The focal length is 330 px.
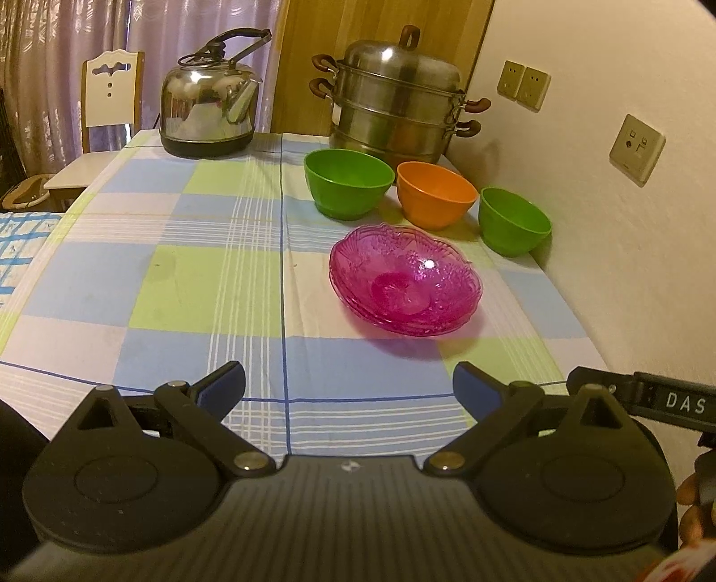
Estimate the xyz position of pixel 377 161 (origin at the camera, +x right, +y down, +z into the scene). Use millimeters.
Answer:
(49, -210, 551)

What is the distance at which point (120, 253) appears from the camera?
1.229 feet

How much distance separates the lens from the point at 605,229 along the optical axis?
408 mm

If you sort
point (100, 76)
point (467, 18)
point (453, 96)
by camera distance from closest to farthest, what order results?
point (453, 96) < point (467, 18) < point (100, 76)

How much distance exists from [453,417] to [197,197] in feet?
1.63

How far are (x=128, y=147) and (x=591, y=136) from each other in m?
0.94

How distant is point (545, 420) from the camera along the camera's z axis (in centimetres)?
8.0

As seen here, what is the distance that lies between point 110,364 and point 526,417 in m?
0.34

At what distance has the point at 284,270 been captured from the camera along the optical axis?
417 mm

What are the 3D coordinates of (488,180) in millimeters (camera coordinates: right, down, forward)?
(330, -243, 720)

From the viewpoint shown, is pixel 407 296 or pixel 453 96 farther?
pixel 453 96

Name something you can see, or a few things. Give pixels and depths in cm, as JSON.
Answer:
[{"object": "desk", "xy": [188, 277], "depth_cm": 37.2}, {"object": "wall", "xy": [604, 277], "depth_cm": 41.2}]

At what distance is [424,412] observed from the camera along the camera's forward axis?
0.30 m

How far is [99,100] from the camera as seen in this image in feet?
3.65

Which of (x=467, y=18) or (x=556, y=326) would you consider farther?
(x=467, y=18)

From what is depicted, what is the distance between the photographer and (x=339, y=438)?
26.9 cm

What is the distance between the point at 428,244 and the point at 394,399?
0.22 m

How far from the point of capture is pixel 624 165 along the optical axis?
0.35 m
